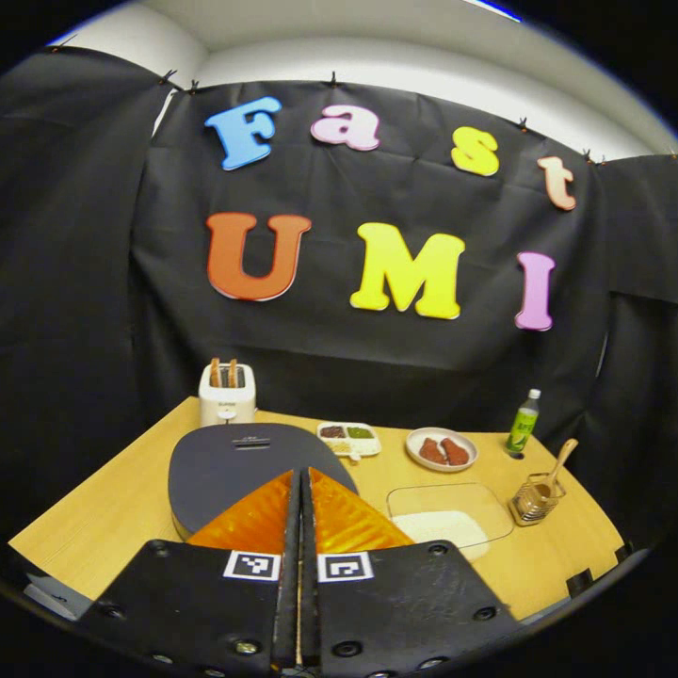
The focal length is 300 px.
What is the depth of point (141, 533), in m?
0.30
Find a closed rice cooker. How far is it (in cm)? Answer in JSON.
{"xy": [240, 466], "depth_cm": 29.1}
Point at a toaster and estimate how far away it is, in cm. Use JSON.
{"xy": [228, 394], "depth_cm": 55.6}
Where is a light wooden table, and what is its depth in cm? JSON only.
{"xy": [118, 512], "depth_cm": 33.1}
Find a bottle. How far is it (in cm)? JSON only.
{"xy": [524, 424], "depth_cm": 58.0}
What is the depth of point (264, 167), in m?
0.73
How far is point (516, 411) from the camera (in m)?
0.85
